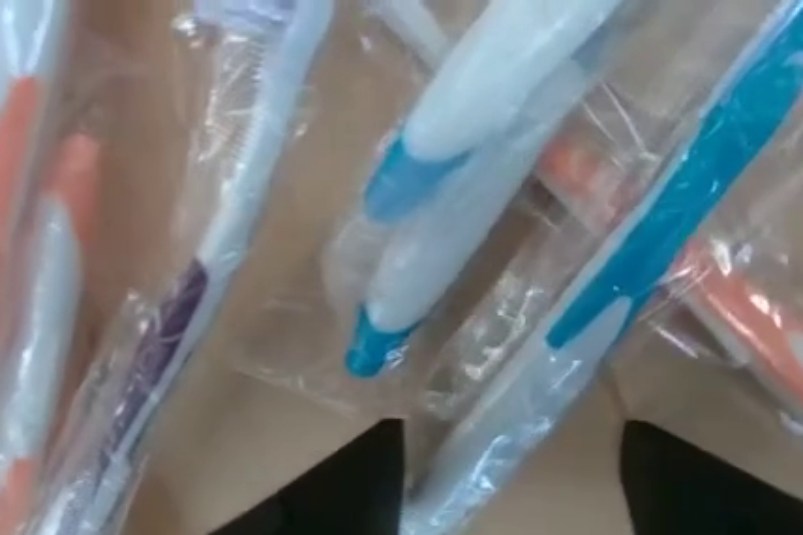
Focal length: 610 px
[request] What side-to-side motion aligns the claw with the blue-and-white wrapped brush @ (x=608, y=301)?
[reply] Right 0.4 inches.
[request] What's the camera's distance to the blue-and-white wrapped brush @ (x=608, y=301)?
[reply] 3.3 inches.
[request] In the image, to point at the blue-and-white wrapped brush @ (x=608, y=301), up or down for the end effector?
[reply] Up.
